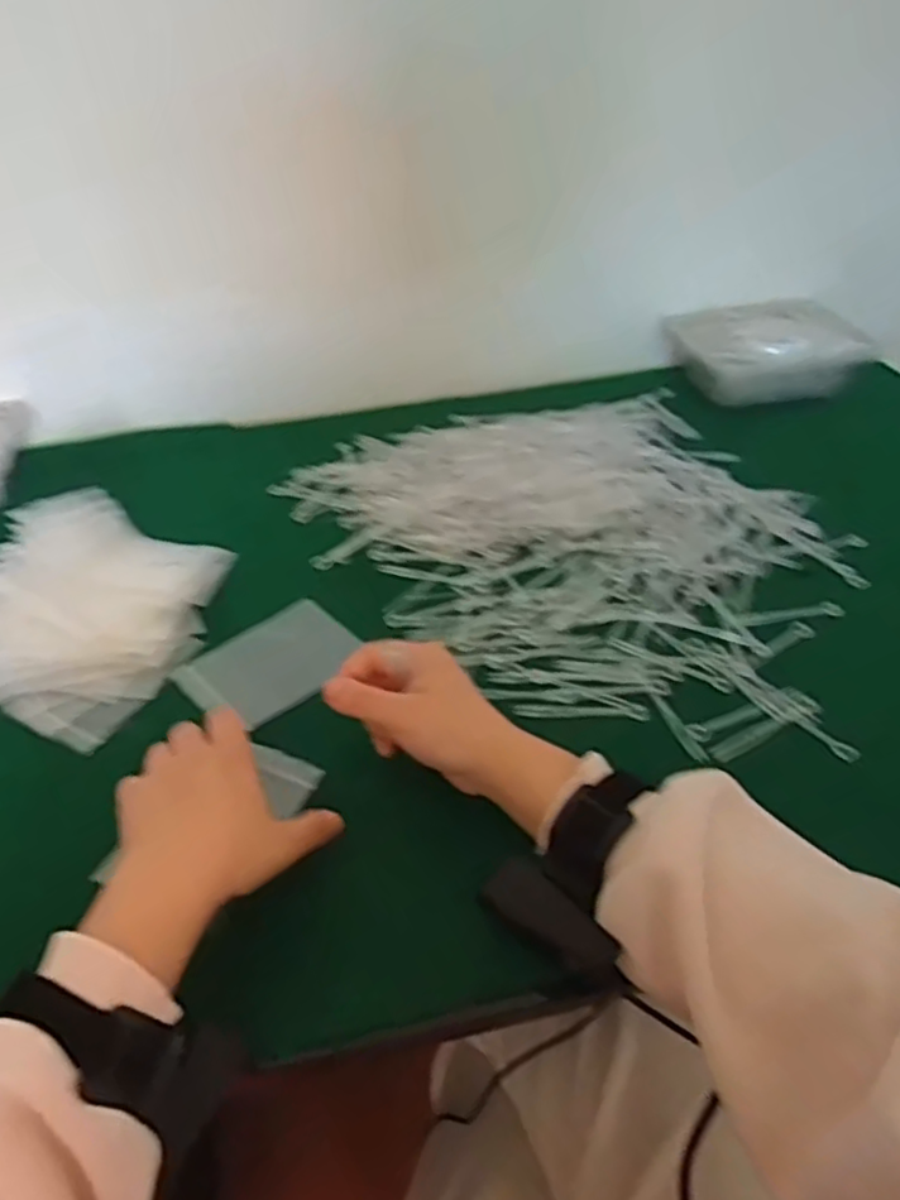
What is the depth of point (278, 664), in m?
0.587
